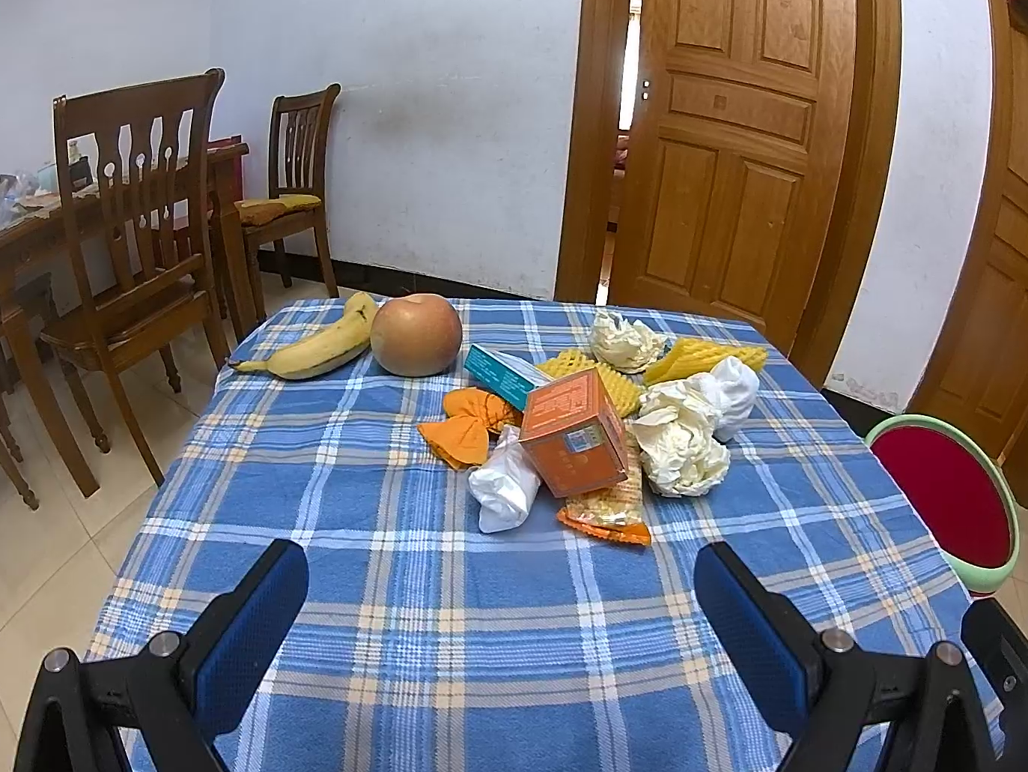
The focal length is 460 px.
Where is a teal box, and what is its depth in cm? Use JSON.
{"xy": [499, 374], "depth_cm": 31.3}
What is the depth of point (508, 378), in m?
0.31
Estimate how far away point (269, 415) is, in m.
0.31
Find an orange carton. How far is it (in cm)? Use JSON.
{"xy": [573, 432], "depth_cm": 22.4}
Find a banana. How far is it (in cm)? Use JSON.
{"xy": [319, 351], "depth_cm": 34.6}
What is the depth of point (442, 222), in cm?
161.1
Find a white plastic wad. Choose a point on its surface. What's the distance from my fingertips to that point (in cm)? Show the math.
Where the fingertips would meet: pixel (504, 531), depth ≈ 13.1 cm
White plastic wad: pixel (506, 489), depth ≈ 23.5 cm
Ahead = object depth - fingertip depth = 23.5 - 13.1 = 10.4 cm
Right of the fingertips ≈ 0.1 cm
Down from the fingertips ≈ 0.5 cm
Total distance = √(ahead² + right² + down²) = √(10.4² + 0.1² + 0.5²) = 10.4 cm
